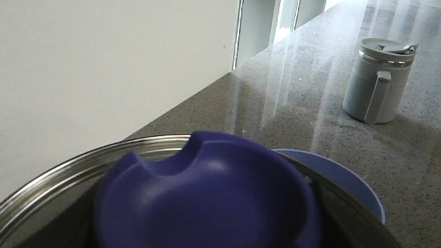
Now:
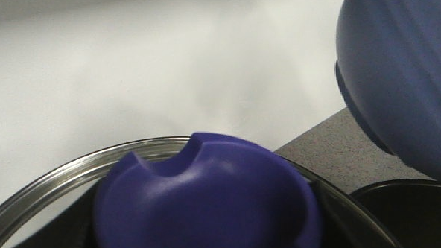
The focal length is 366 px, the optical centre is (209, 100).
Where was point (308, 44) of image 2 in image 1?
[89, 44]
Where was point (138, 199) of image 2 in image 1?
on the gripper
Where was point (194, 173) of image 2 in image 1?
moved
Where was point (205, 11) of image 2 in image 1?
out of view
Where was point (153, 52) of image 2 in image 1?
out of view
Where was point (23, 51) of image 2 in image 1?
out of view
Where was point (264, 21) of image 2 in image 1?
out of view
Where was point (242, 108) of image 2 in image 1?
out of view
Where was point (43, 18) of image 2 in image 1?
out of view
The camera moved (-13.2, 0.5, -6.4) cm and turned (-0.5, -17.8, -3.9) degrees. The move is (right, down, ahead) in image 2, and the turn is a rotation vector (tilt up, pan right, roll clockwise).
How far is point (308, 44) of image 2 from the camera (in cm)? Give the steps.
Same point in image 1: (89, 44)
Lens distortion: small
Without the rotation = (89, 44) rotated by (0.5, 17.8, 3.9) degrees = (211, 40)
Disparity in x = 211 − 308 = -97 px
Pixels from centre = 211 − 209 = 2 px
Depth = (focal length × move right − pixels from centre × move ahead) / disparity = (366 × (-13.2) − 2 × (-6.4)) / (-97) = (-4831.2 − (-12.8)) / (-97) = -4818.4 / (-97) = 49.7 cm
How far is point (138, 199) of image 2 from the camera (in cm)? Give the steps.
Same point in image 1: it moves with the camera, so can't triangulate
Estimated depth ≈ 9.0 cm
